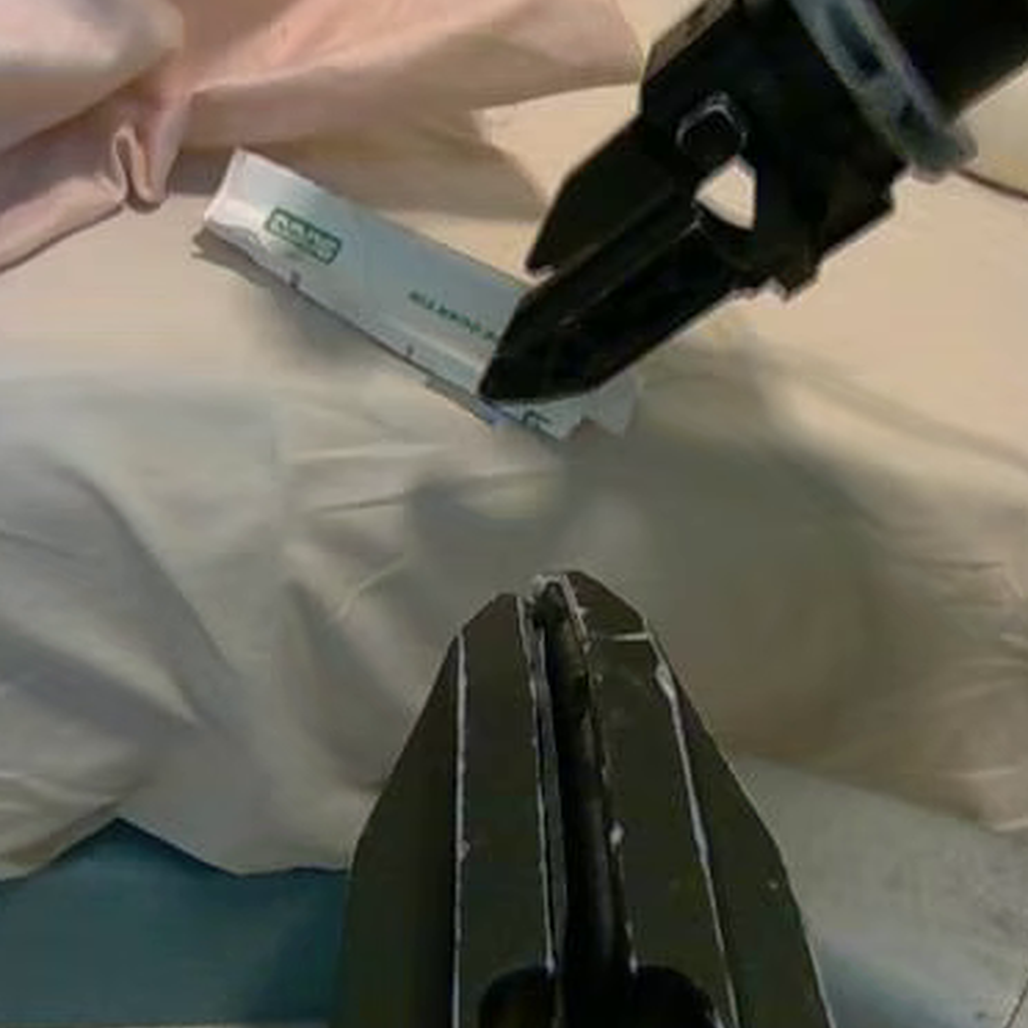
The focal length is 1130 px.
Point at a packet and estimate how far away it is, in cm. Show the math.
Pixel: (366, 274)
Opposite edges: (228, 168), (622, 429)
Apparent size = √((622 − 228)² + (429 − 168)²) = 473 px
True size ≈ 15.7 cm
Depth = focal length × true size ÷ apparent size = 1130 × 15.7 ÷ 473 = 37.5 cm
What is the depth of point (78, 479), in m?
0.32
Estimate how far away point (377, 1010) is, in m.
0.07
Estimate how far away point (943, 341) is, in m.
0.45
